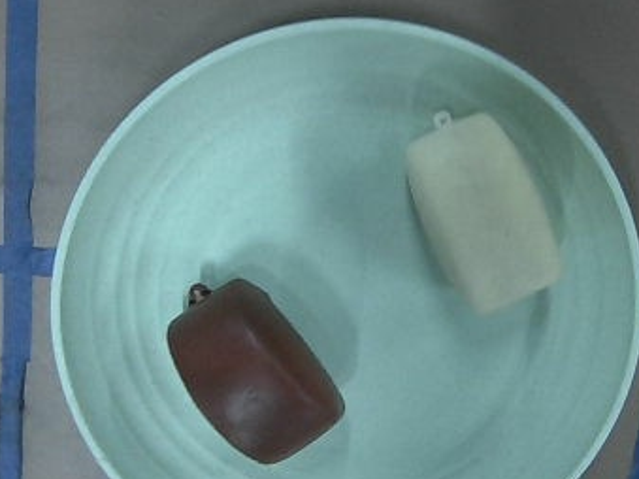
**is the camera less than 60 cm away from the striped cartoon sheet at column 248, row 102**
Striped cartoon sheet not visible

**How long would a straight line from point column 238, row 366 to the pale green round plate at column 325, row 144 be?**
8.3 cm

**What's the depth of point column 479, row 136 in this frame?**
28.4 cm

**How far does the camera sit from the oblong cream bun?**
27.9 cm

